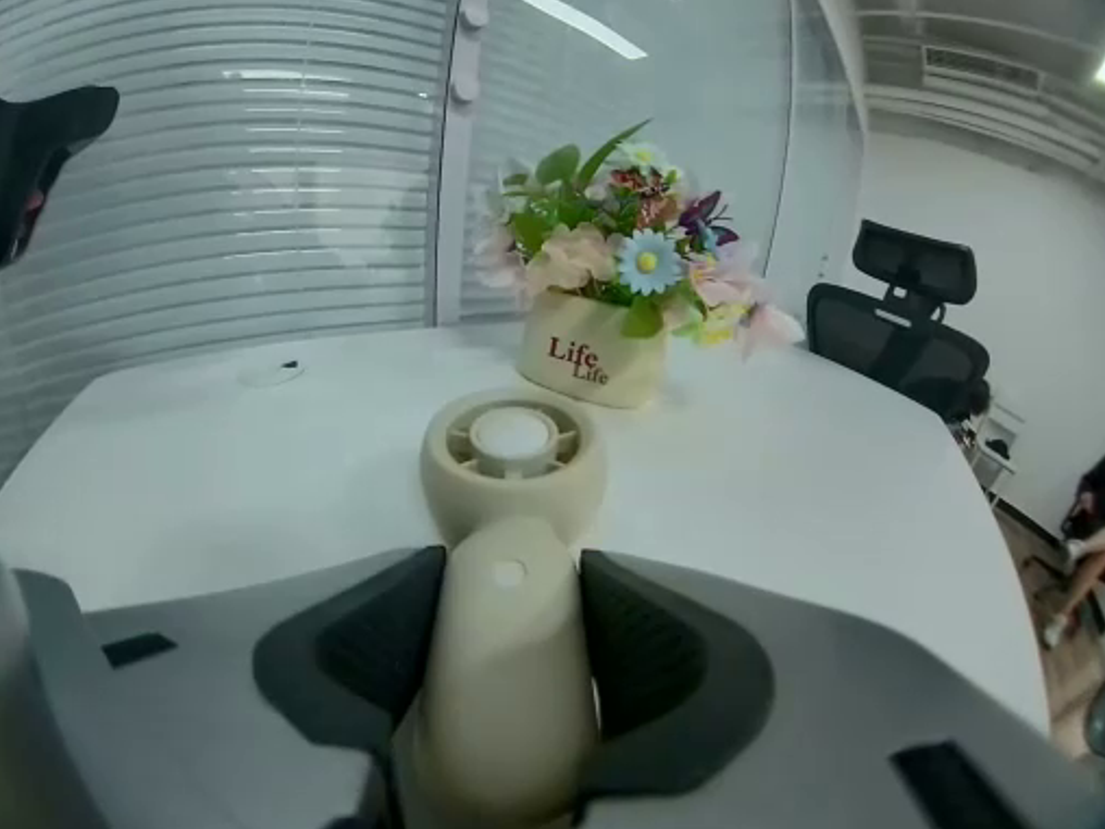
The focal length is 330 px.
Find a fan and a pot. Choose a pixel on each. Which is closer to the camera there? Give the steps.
Fan: at (514, 464), depth ≈ 10.3 cm
Pot: at (592, 364), depth ≈ 24.0 cm
Compare the depths: 10.3 < 24.0
Answer: fan
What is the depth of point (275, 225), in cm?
27.3
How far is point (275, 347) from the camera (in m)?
0.284
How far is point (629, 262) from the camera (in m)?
0.168
